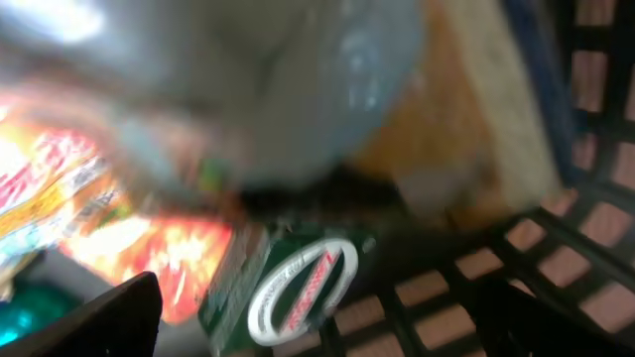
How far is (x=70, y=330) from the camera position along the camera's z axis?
0.063 m

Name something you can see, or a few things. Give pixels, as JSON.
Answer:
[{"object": "green packet", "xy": [298, 288]}, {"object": "orange packet", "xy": [150, 238]}]

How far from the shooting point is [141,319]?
86mm

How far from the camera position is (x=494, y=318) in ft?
0.284

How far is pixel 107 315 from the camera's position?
0.073 meters

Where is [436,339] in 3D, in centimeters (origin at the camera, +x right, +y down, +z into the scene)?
(6.9, 9.6, 19.1)

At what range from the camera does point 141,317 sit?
0.086 m

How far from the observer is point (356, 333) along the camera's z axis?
7.90 inches

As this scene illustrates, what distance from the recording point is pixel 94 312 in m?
0.070

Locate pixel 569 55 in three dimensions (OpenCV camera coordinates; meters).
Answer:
(0.148, -0.074, 0.189)

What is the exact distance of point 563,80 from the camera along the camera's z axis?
19.6cm
